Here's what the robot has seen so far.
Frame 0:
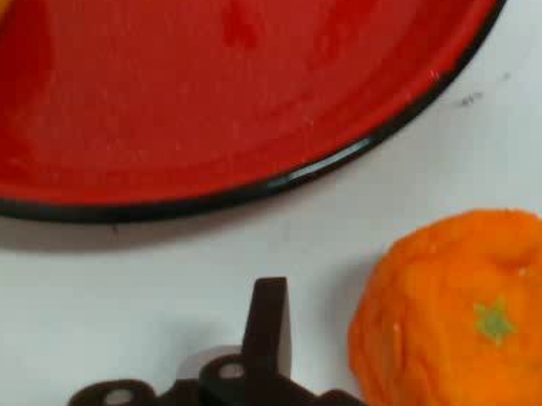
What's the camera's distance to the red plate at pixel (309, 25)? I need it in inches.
Looks like 10.9 inches.
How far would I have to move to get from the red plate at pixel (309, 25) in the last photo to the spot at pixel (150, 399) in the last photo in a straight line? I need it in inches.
About 6.8 inches apart.
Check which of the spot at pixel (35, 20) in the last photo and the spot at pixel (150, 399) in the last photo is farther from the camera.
It would be the spot at pixel (35, 20) in the last photo.
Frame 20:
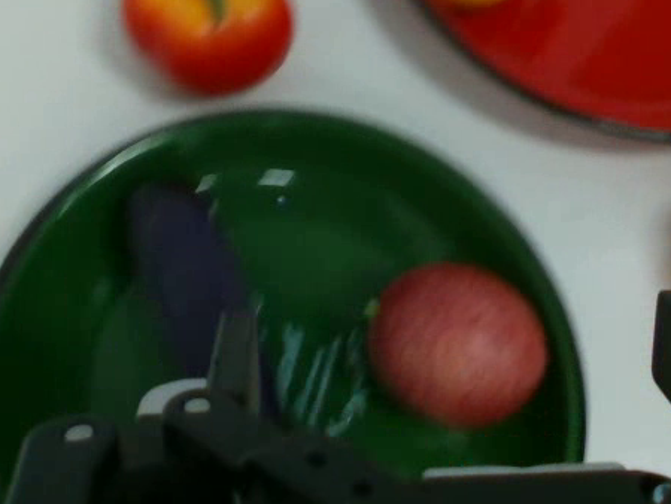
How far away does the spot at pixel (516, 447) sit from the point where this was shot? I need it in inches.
I'd estimate 14.0 inches.
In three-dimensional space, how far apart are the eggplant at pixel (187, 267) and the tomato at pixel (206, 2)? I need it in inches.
I'd say 4.2 inches.
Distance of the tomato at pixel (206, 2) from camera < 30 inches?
Yes.
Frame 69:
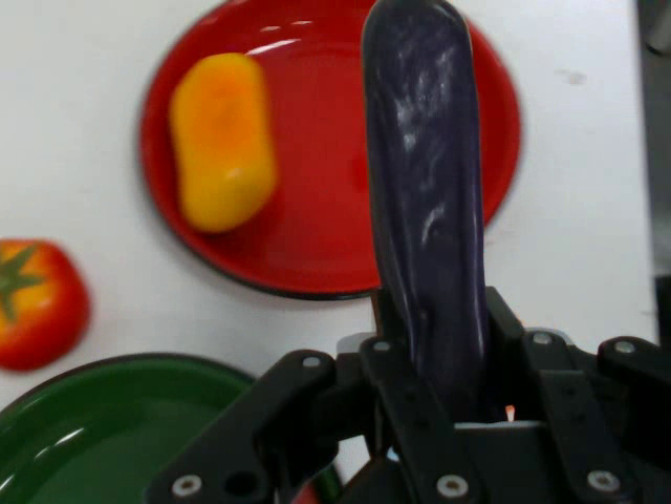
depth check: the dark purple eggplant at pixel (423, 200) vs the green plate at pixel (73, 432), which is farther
The more distant is the green plate.
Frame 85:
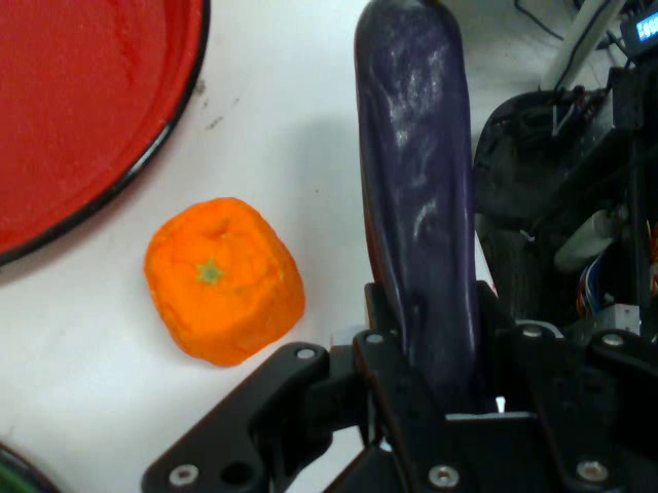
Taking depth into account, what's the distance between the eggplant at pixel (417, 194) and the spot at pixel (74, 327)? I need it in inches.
Around 6.9 inches.
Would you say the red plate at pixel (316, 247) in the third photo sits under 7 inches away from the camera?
No.
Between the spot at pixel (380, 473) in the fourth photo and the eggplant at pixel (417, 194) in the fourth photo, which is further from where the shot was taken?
The eggplant at pixel (417, 194) in the fourth photo, I'd say.
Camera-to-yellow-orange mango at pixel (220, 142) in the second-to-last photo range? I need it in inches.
That's 15.1 inches.
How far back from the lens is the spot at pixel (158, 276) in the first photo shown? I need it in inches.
I'd say 9.9 inches.
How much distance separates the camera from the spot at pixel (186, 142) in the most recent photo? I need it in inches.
11.7 inches.
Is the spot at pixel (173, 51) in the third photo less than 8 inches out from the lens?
No.
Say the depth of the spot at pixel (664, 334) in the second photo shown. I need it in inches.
The camera is 7.2 inches from the spot at pixel (664, 334) in the second photo shown.
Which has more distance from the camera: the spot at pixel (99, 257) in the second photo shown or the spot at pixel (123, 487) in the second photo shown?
The spot at pixel (99, 257) in the second photo shown is the more distant one.
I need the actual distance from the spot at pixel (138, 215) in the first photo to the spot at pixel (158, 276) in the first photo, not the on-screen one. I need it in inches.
Close to 1.3 inches.
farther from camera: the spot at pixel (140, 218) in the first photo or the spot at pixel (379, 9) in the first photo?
The spot at pixel (379, 9) in the first photo is deeper.
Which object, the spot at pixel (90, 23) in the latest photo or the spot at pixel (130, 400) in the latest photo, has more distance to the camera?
Looks like the spot at pixel (90, 23) in the latest photo.
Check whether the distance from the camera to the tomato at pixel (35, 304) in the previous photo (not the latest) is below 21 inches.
Yes.
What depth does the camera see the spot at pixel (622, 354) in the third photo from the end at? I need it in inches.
The depth is 15.2 inches.
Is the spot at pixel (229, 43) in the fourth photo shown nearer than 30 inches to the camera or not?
Yes.
